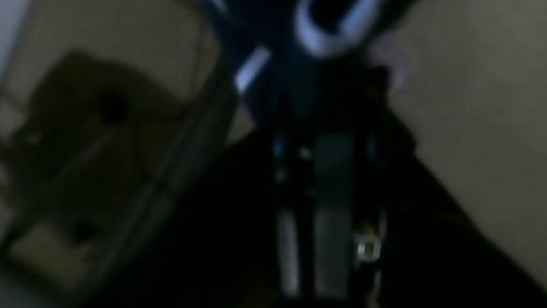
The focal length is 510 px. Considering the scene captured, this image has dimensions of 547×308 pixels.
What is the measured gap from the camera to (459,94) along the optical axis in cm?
101.2

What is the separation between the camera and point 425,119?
1.08m

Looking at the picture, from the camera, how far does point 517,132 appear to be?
1.03m

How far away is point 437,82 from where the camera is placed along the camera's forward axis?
1.01m

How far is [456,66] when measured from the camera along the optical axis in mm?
967

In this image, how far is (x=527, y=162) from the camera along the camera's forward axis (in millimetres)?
1081

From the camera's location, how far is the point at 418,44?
95.7cm

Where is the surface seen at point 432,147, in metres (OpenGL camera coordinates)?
(0.368, 0.016, -1.138)

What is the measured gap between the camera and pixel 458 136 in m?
1.09

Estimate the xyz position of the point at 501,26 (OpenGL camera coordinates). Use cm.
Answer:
(41.6, 23.2, -87.7)

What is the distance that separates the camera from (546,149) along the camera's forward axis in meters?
1.04
